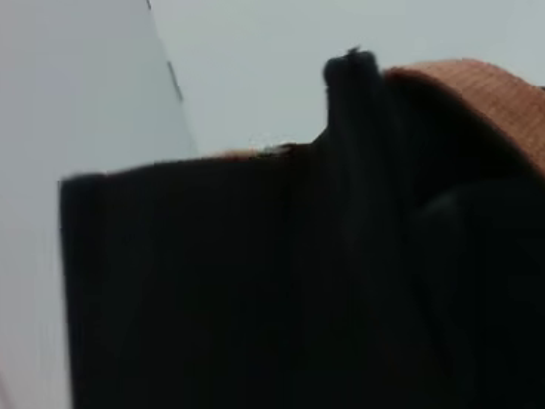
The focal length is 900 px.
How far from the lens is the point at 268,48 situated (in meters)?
0.929

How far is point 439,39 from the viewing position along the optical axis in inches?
35.01

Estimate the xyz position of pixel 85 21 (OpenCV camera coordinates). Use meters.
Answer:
(-0.174, -0.170, 0.829)

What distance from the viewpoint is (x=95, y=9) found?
0.849m

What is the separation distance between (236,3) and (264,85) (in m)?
0.089

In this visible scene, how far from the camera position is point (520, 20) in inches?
34.14

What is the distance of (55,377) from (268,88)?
388mm

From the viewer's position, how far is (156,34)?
0.944m

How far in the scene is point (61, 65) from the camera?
78.2 centimetres

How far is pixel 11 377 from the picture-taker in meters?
0.656

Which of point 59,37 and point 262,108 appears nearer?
point 59,37

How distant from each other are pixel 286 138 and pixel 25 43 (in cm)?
31.3

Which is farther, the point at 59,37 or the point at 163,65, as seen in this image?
the point at 163,65

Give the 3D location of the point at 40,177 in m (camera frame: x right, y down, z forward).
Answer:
(-0.187, -0.022, 0.728)

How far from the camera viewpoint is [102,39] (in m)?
0.850

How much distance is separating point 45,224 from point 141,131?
0.190m

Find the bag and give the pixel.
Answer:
[391, 307]
